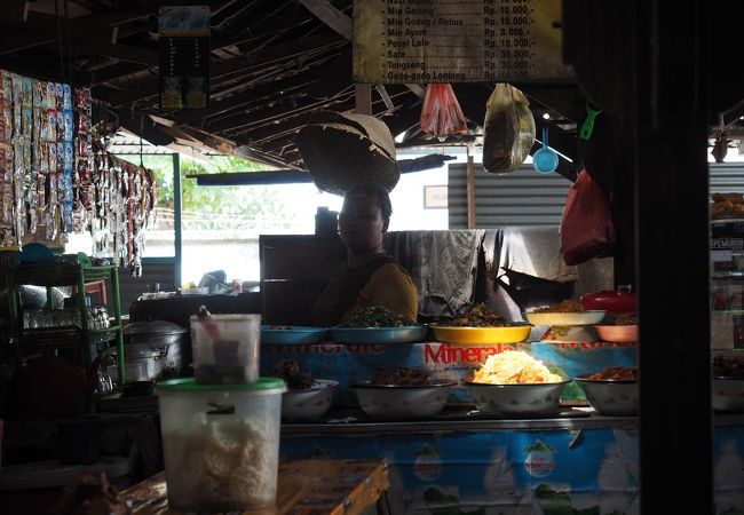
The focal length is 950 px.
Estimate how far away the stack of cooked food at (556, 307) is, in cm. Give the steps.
Edges: (532, 310), (586, 310)
Physical span: about 33.0 cm
Apparent span = 586 - 532 = 54 px
Depth = focal length * physical span / apparent span = 950 * 33.0 / 54 = 580.6 cm
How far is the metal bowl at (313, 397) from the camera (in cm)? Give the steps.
Edges: (282, 399), (333, 399)
Physical span: about 26.4 cm
Apparent span = 333 - 282 = 51 px
Depth = focal length * physical span / apparent span = 950 * 26.4 / 51 = 491.8 cm
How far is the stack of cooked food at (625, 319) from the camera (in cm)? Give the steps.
Edges: (614, 319), (638, 318)
Physical span: about 14.0 cm
Apparent span = sqrt((638 - 614)^2 + (319 - 318)^2) = 24 px
Depth = focal length * physical span / apparent span = 950 * 14.0 / 24 = 554.2 cm
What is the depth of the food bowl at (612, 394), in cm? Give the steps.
Edges: (577, 380), (638, 384)
Physical span: about 31.8 cm
Apparent span = sqrt((638 - 577)^2 + (384 - 380)^2) = 61 px
Depth = focal length * physical span / apparent span = 950 * 31.8 / 61 = 495.2 cm
